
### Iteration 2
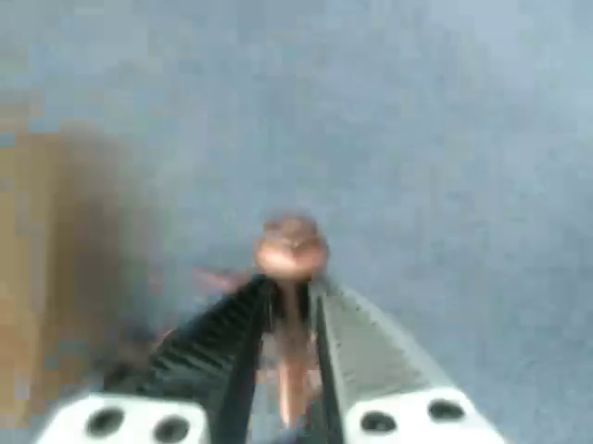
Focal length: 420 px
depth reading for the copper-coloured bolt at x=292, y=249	12 cm

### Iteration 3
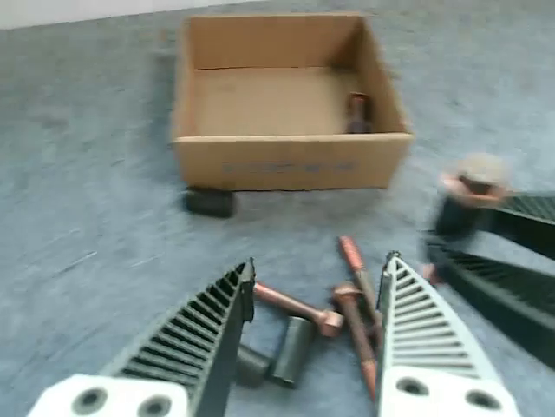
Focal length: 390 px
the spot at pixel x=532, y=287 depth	12 cm
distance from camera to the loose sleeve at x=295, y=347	21 cm
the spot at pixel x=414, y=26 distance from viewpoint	40 cm

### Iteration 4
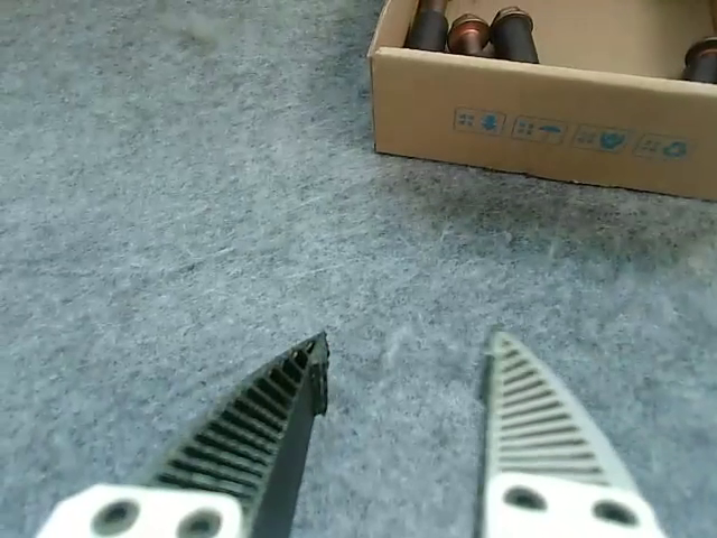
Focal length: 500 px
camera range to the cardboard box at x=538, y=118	18 cm
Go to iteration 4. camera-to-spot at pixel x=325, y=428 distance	17 cm
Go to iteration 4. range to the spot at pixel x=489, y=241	20 cm
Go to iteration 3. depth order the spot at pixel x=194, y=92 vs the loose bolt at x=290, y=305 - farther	the spot at pixel x=194, y=92
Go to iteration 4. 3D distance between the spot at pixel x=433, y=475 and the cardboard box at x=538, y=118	13 cm
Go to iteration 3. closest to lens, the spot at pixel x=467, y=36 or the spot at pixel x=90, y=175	the spot at pixel x=90, y=175
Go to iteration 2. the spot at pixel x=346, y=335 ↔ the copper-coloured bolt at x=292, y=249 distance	3 cm
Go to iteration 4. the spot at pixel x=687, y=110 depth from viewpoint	17 cm
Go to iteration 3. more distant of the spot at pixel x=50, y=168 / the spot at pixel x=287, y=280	the spot at pixel x=50, y=168
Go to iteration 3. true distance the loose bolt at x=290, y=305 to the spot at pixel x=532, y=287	13 cm
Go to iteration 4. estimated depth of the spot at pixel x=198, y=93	25 cm
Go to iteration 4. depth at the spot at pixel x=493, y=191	21 cm
